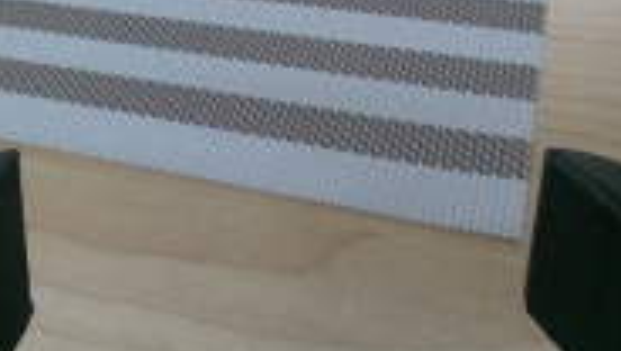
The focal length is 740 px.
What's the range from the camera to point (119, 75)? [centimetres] 19.0 centimetres
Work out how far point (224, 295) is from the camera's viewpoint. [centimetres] 15.4 centimetres
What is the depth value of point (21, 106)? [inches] 7.3 inches
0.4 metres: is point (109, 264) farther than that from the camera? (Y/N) N
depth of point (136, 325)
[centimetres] 15.1 centimetres
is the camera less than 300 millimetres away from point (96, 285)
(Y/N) Y
